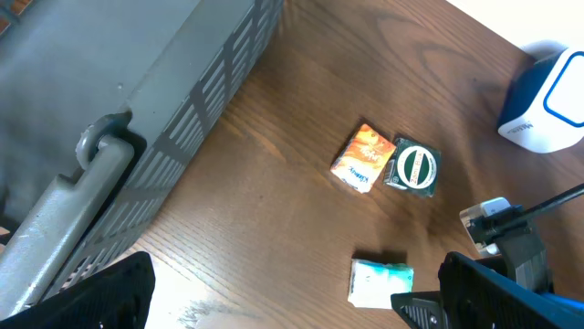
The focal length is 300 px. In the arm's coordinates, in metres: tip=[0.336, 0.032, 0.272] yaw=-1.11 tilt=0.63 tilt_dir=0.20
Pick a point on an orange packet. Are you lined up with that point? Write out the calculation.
Orange packet: pixel (359, 164)
Where the gripper would land if lowered vertically: (250, 225)
Offset right in the image: about 0.130 m
Offset up in the image: about 0.078 m
Image right, in the arm's axes = (cos(yaw), sin(yaw)) = (cos(-1.11), sin(-1.11)) = (0.445, -0.896)
Image up, in the arm's axes = (-sin(yaw), cos(yaw)) = (0.896, 0.445)
Move = offset right * image right + offset up * image up = 0.130 * (0.445, -0.896) + 0.078 * (0.896, 0.445) = (0.128, -0.082) m
Target = tip + move = (0.336, 0.032) + (0.128, -0.082) = (0.464, -0.050) m
Length of the move = sqrt(0.128^2 + (-0.082)^2) = 0.152 m
Lined up (within 0.02 m)? 0.152 >= 0.02, so no
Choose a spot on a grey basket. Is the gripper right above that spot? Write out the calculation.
Grey basket: pixel (202, 55)
Where the gripper would land if lowered vertically: (250, 225)
Offset right in the image: about -0.043 m
Offset up in the image: about 0.112 m
Image right, in the arm's axes = (cos(yaw), sin(yaw)) = (cos(-1.11), sin(-1.11)) = (0.445, -0.896)
Image up, in the arm's axes = (-sin(yaw), cos(yaw)) = (0.896, 0.445)
Move = offset right * image right + offset up * image up = -0.043 * (0.445, -0.896) + 0.112 * (0.896, 0.445) = (0.081, 0.088) m
Target = tip + move = (0.336, 0.032) + (0.081, 0.088) = (0.417, 0.120) m
Length of the move = sqrt(0.081^2 + 0.088^2) = 0.120 m
Lined up (within 0.02 m)? 0.120 >= 0.02, so no
